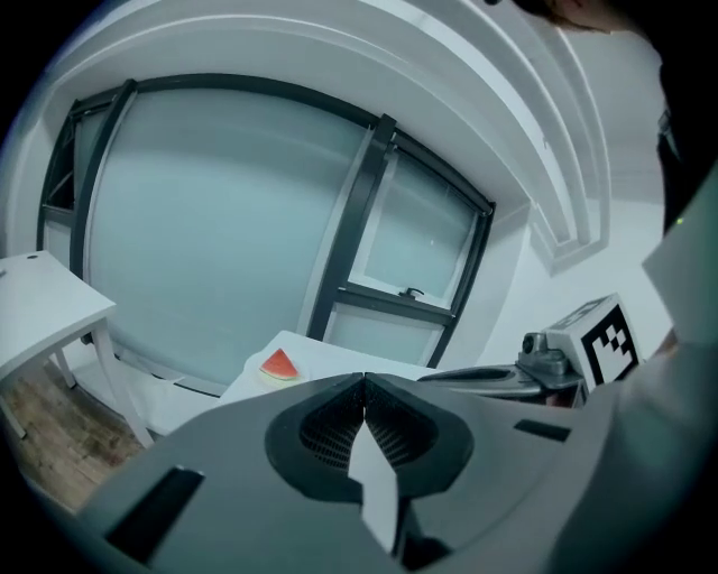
In three-dimensional space, how far apart are the spot at pixel column 286, row 161 and the spot at pixel column 450, row 362? In inches, please. Return JSON. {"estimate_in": 57.4}
What distance is the spot at pixel column 380, row 262 from the camera at? In inches, please. Return JSON. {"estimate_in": 33.8}
Under 9 inches from the camera, the slice near column 278, row 363? Return JSON. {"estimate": false}
